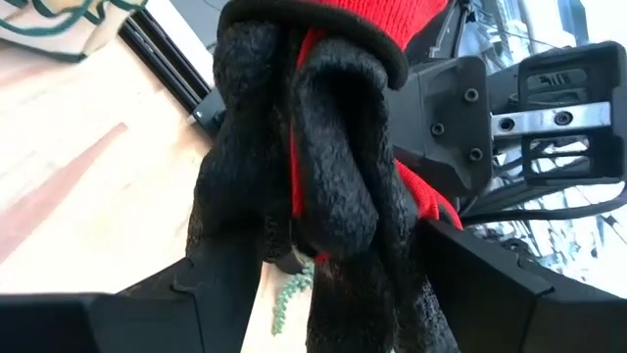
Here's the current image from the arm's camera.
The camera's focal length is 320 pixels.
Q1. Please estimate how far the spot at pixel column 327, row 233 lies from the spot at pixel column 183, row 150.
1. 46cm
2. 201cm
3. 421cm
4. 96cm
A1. 1.

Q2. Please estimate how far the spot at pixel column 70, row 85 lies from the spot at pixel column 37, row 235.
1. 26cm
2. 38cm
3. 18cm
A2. 3.

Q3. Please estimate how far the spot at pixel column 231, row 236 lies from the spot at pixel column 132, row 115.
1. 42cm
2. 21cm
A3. 1.

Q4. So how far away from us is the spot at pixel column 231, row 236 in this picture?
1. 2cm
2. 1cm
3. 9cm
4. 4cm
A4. 3.

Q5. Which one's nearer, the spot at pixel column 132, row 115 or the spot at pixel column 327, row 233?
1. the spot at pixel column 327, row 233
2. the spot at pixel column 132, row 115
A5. 1.

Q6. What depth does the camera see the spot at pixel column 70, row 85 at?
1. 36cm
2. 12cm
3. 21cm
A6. 1.

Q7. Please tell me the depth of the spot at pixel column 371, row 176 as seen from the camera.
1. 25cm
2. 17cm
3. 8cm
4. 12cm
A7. 3.

